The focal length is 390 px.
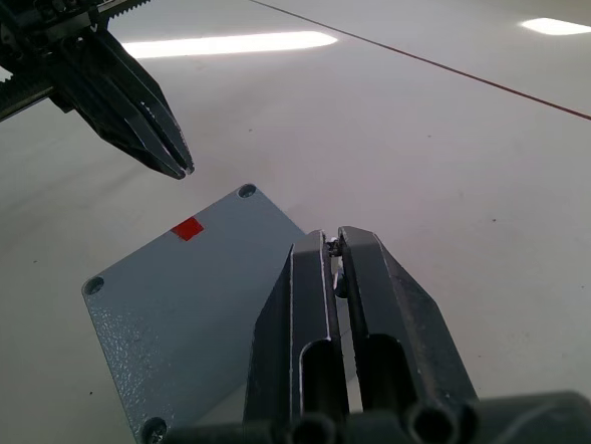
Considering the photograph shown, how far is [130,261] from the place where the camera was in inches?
5.39

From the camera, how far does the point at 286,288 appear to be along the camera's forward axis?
7.6 cm

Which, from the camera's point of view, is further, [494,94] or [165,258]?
[494,94]

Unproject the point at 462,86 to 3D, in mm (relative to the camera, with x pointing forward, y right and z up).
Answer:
(292, 127, 103)

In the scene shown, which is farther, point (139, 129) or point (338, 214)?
point (338, 214)

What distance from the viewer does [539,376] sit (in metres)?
0.150

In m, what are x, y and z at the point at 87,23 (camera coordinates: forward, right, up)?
(0.155, -0.083, 0.079)

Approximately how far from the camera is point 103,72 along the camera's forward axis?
0.523 ft

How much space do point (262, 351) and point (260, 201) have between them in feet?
0.290

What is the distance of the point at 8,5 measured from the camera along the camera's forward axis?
14.3 cm

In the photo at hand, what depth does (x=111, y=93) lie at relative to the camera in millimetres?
156

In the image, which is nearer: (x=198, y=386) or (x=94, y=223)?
(x=198, y=386)

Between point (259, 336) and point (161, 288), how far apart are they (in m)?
0.071

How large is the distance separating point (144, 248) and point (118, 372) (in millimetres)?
44

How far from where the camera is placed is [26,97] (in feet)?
0.577

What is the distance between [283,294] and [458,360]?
32 mm

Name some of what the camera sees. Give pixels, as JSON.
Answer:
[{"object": "small screw", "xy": [333, 247]}]

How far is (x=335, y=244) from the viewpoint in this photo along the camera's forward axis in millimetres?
103
